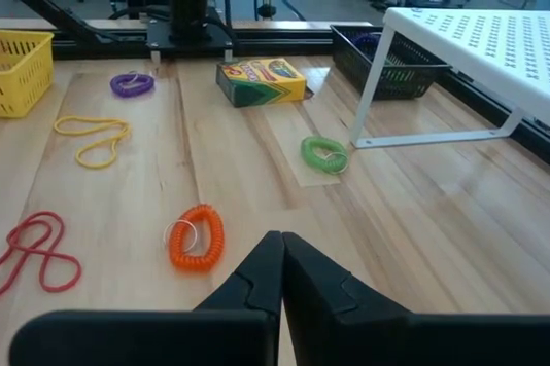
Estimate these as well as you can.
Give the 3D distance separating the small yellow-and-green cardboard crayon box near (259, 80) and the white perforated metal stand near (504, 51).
24.8 cm
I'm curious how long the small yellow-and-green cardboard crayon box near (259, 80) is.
10.7 cm
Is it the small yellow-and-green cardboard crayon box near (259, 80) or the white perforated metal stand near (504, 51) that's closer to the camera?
The white perforated metal stand
